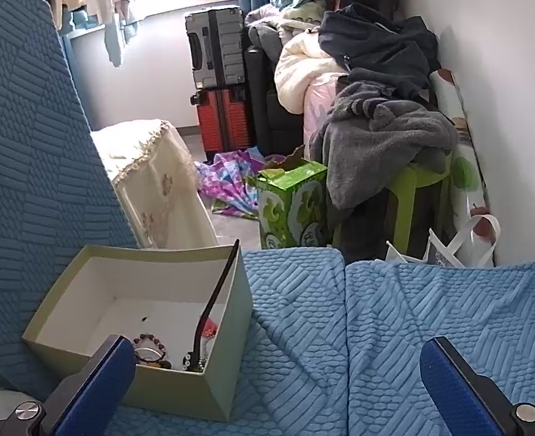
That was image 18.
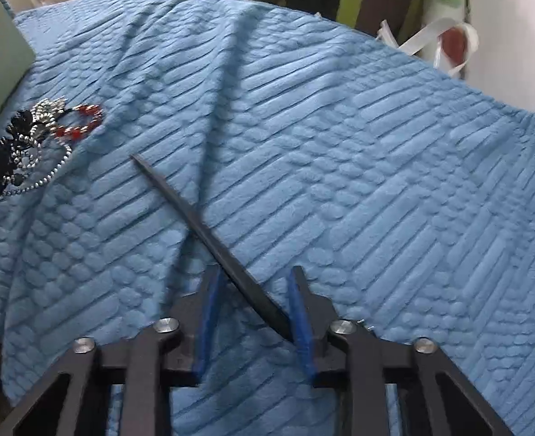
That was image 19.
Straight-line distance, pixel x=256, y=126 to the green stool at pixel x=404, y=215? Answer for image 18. 101.1 cm
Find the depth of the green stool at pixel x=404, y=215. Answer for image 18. 77.0 cm
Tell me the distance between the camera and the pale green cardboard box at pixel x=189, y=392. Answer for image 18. 28.3 cm
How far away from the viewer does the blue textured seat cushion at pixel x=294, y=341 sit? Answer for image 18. 40.3 cm
